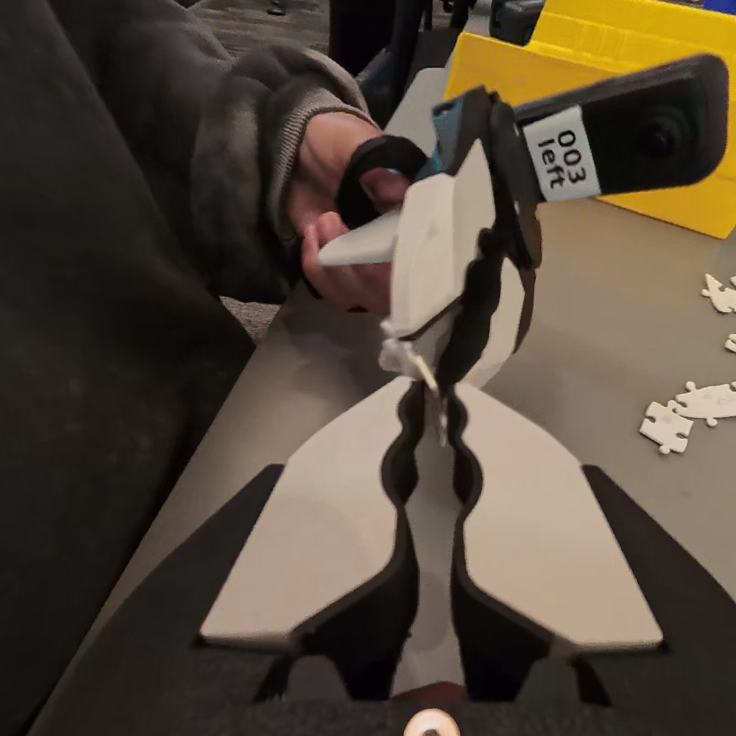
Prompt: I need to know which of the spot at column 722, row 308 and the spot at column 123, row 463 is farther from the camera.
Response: spot at column 722, row 308

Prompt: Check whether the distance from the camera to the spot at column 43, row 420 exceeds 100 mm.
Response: Yes

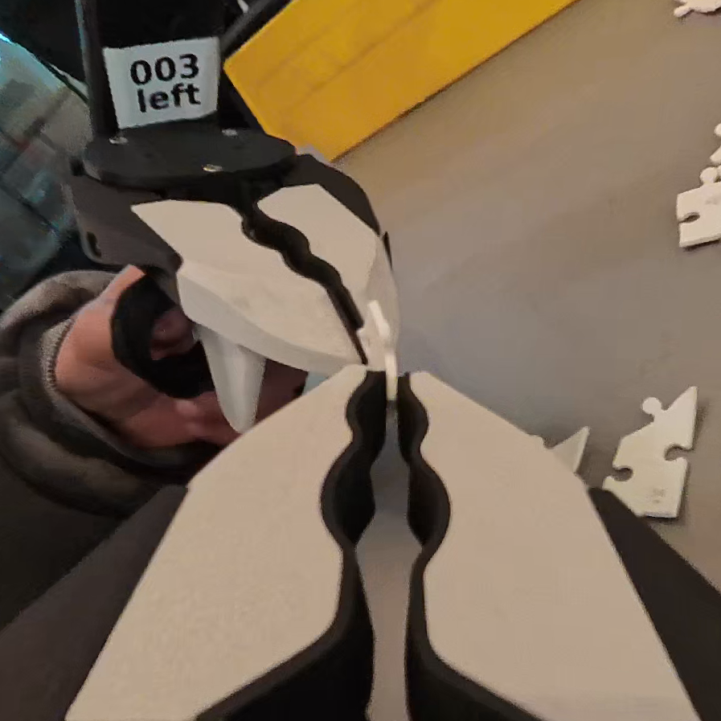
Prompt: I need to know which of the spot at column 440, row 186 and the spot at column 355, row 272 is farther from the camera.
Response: spot at column 440, row 186

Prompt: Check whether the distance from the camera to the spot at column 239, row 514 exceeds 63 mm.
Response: Yes

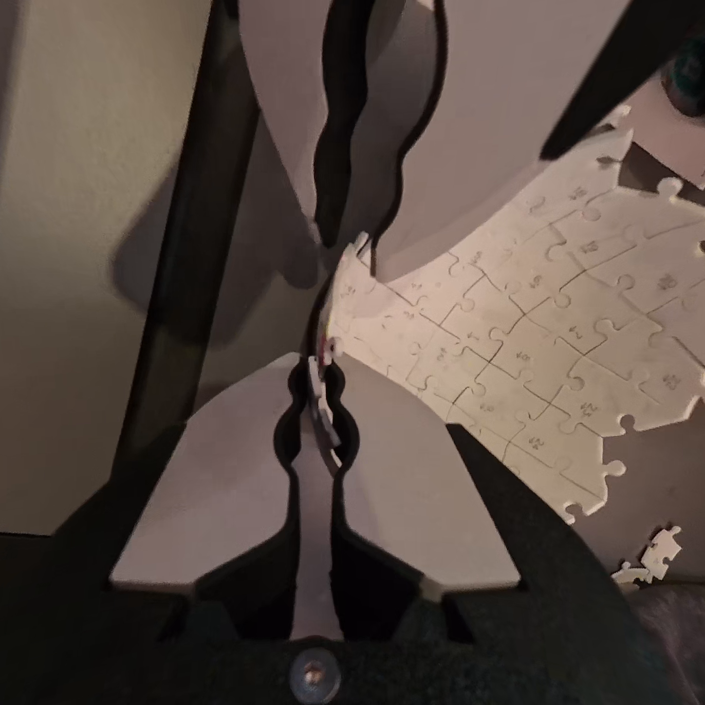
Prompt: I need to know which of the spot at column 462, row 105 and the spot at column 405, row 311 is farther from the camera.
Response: spot at column 405, row 311

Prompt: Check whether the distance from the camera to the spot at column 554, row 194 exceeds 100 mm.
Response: Yes

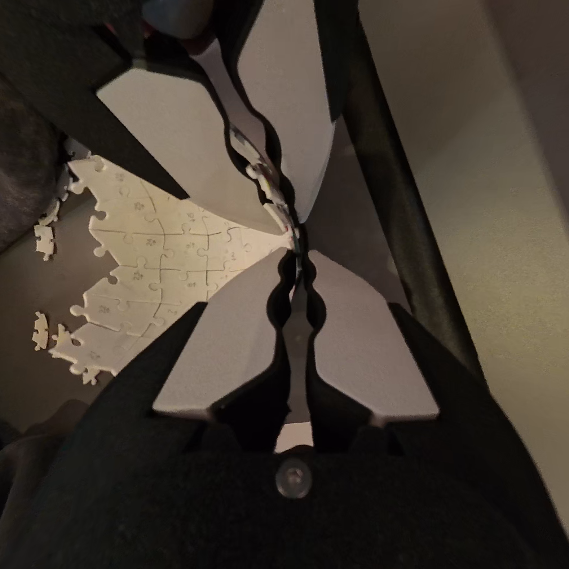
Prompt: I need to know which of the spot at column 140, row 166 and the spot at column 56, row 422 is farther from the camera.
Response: spot at column 56, row 422

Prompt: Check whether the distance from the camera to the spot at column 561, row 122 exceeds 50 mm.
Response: Yes

